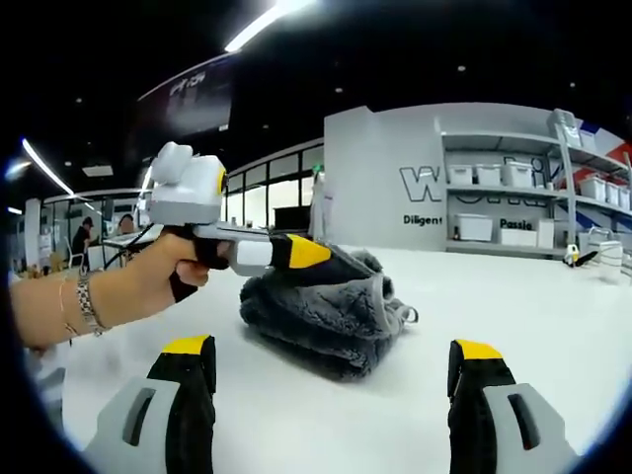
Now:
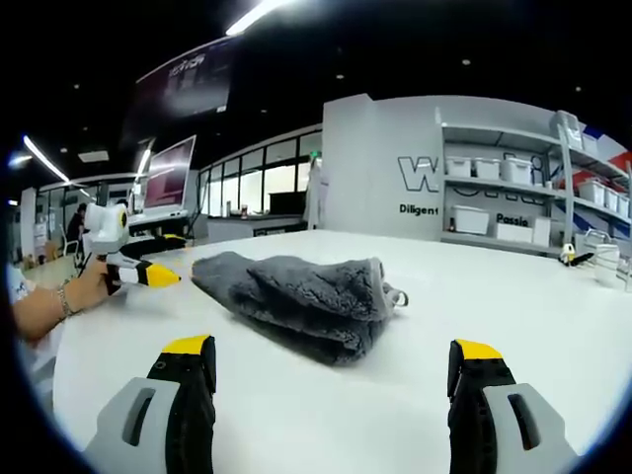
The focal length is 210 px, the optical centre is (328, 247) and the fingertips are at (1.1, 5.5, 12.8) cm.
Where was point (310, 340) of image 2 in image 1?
[318, 357]
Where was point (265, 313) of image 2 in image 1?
[275, 331]
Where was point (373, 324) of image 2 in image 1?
[380, 342]
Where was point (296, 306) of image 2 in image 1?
[305, 326]
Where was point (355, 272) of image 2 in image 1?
[357, 294]
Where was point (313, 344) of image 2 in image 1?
[321, 361]
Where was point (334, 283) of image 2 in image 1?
[337, 305]
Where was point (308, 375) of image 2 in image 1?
[314, 391]
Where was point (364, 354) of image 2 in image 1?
[370, 371]
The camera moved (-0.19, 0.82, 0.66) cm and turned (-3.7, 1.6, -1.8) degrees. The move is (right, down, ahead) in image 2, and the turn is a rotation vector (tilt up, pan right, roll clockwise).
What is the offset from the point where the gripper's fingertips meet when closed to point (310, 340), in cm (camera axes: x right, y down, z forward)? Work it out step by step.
In image 1: (318, 357)
Lens distortion: small
Without the rotation = (318, 357) rotated by (3.7, -1.6, 1.8) degrees = (309, 340)
Disparity in x = 309 − 310 = -1 px, too small to triangulate
Depth ≈ 19.1 cm
Right of the camera ≈ -1.8 cm
Down from the camera ≈ 9.1 cm
Offset = (right, down, depth) − fingertips = (-1.8, 9.1, 19.1) − (1.1, 5.5, 12.8) = (-2.9, 3.6, 6.3) cm
If I closed now, would that point be between the fingertips? no
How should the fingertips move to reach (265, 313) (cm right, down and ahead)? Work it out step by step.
In image 1: (275, 331)
Lens distortion: small
Without the rotation = (275, 331) rotated by (3.7, -1.6, 1.8) degrees = (268, 314)
Disparity in x = 268 − 265 = 3 px, too small to triangulate
Depth ≈ 20.8 cm
Right of the camera ≈ -6.7 cm
Down from the camera ≈ 7.1 cm
Offset = (right, down, depth) − fingertips = (-6.7, 7.1, 20.8) − (1.1, 5.5, 12.8) = (-7.8, 1.6, 8.0) cm
If I closed now, would that point be between the fingertips? no
